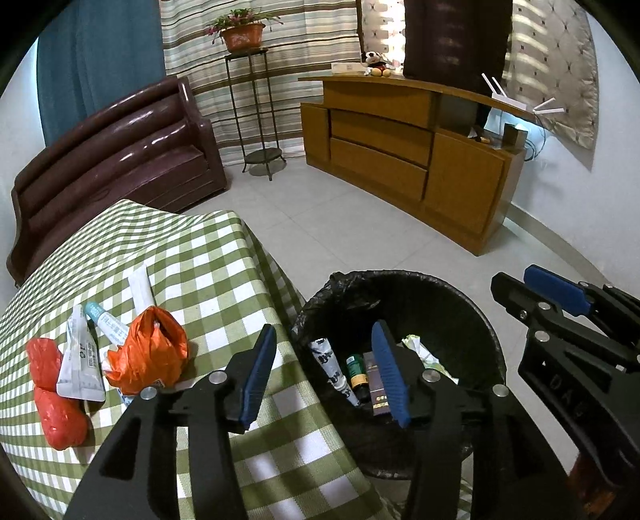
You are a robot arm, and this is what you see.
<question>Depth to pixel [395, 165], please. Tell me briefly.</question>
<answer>The z-distance from the camera to pixel [395, 165] is 109.1 centimetres.</answer>
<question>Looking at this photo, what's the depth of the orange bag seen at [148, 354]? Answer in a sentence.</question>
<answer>Measured from the camera, the orange bag seen at [148, 354] is 10.0 centimetres away.</answer>
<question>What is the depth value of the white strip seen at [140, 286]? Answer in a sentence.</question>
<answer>The distance between the camera and the white strip seen at [140, 286] comes out to 17.2 centimetres.</answer>
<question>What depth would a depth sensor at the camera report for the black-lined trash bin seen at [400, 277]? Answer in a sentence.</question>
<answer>In camera coordinates, the black-lined trash bin seen at [400, 277] has a depth of 28.0 centimetres.</answer>
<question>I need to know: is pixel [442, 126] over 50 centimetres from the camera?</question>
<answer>Yes</answer>
